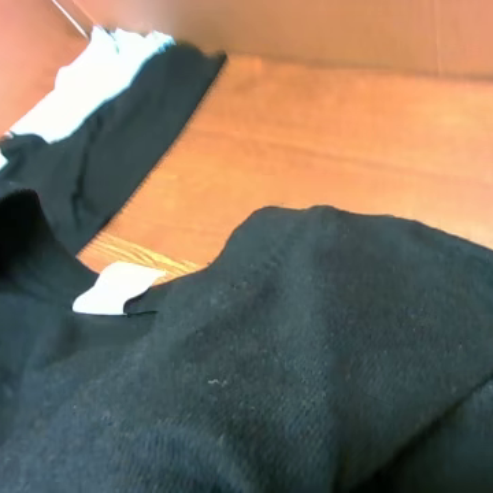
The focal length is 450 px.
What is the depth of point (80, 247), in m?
0.66
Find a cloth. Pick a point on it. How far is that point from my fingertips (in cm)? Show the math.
Where the fingertips would meet: at (300, 407), depth ~ 9.5 cm
Cloth: at (93, 80), depth ~ 82.9 cm
Ahead = object depth - fingertip depth = 82.9 - 9.5 = 73.4 cm
Right of the fingertips ~ -39.0 cm
Down from the fingertips ~ -34.4 cm
Total distance = sqrt(ahead**2 + right**2 + down**2) = sqrt(73.4**2 + (-39.0)**2 + (-34.4)**2) = 90.0 cm
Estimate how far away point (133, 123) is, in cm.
73.1
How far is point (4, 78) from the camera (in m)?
0.85
